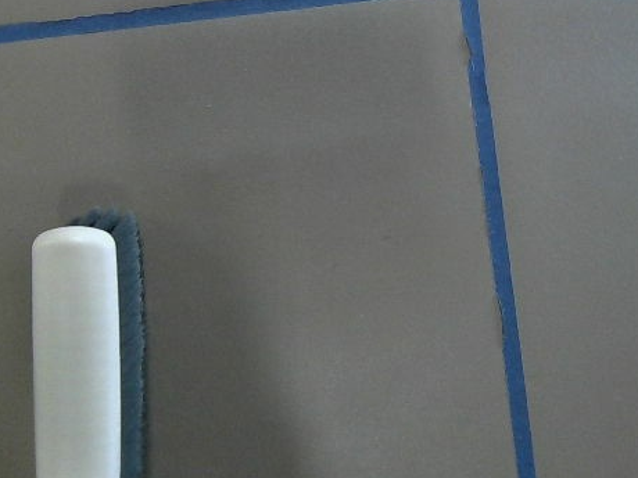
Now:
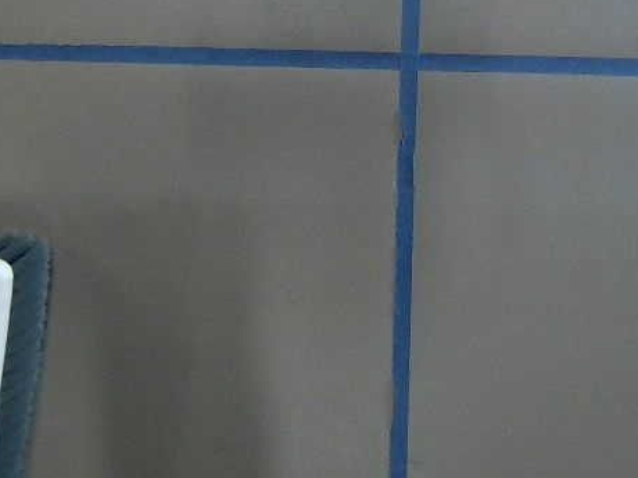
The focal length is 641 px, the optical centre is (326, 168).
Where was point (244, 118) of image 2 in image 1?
[310, 61]
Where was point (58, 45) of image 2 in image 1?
[110, 14]
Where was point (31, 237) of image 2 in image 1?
[116, 210]
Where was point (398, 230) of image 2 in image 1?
[481, 151]
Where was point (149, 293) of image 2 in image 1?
[241, 250]
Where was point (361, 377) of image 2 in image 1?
[465, 301]
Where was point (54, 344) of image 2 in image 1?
[154, 315]
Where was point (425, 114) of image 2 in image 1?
[490, 31]
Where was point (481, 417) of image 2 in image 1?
[590, 323]
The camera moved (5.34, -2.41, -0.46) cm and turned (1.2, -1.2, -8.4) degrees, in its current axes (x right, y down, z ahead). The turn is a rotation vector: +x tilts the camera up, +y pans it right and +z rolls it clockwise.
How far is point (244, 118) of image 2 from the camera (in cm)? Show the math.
In image 1: (310, 61)
Lens distortion: small
With the camera's turn undone = (310, 61) rotated by (-1.2, 1.2, 8.4) degrees = (338, 75)
Disparity in x = 338 - 244 = 94 px
Pixels from centre = 338 - 326 = 12 px
Depth = (focal length * move right - pixels from centre * move ahead) / disparity = (641 * 5.34 - 12 * (-0.46)) / 94 = (3422.94 - (-5.52)) / 94 = 3428.46 / 94 = 36.5 cm
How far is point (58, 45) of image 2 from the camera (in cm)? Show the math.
In image 1: (110, 14)
Lens distortion: small
With the camera's turn undone = (110, 14) rotated by (-1.2, 1.2, 8.4) degrees = (149, 1)
Disparity in x = 149 - 58 = 91 px
Pixels from centre = 149 - 326 = -177 px
Depth = (focal length * move right - pixels from centre * move ahead) / disparity = (641 * 5.34 - (-177) * (-0.46)) / 91 = (3422.94 - 81.42) / 91 = 3341.52 / 91 = 36.7 cm
